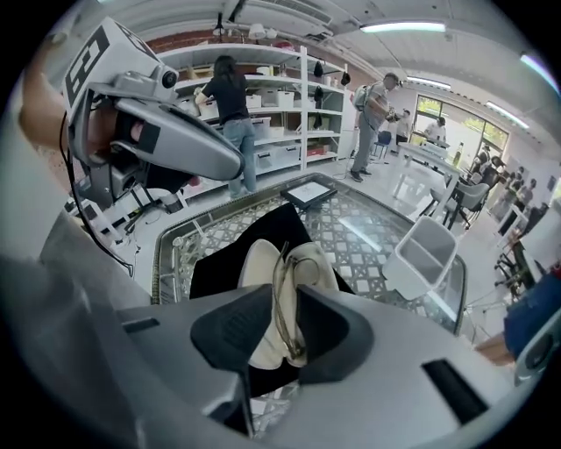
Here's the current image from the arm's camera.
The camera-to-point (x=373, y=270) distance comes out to 0.225 m.
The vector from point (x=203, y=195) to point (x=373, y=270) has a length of 2.097 m.
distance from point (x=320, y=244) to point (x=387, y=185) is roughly 2.456 m
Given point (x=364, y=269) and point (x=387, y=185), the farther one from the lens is point (x=387, y=185).
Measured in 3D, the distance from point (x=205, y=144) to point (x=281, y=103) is 2.033 m.
